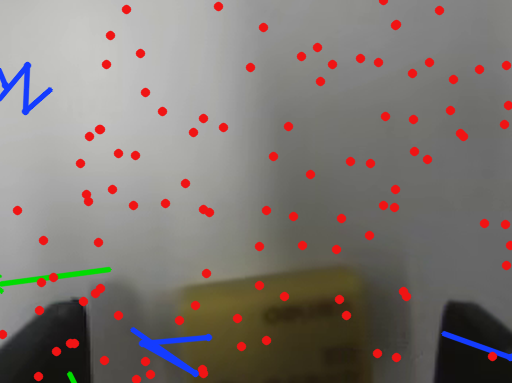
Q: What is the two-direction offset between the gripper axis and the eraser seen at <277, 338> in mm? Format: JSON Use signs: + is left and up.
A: {"left_mm": -3, "up_mm": 0}
